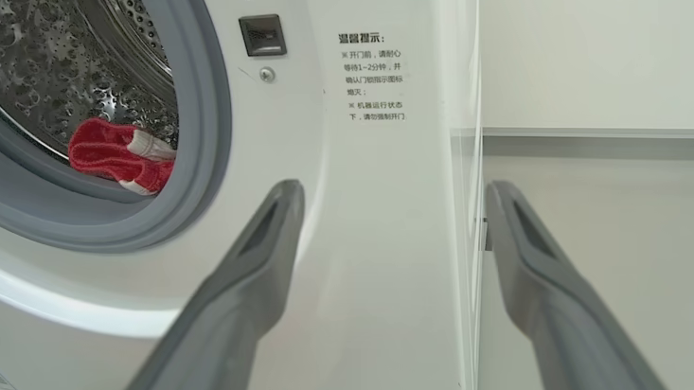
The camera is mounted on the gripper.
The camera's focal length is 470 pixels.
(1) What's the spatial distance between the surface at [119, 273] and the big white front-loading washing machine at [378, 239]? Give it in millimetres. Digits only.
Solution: 228
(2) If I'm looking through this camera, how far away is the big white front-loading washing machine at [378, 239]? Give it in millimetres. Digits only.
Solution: 262
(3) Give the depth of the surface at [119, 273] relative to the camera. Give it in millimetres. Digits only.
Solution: 377
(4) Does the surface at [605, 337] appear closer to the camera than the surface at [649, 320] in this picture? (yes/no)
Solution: Yes.
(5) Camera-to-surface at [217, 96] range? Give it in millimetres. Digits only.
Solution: 250
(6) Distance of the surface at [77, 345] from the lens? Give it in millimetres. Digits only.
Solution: 426
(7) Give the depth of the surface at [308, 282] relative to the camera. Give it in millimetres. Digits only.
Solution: 298
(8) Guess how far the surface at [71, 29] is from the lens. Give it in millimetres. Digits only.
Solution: 576
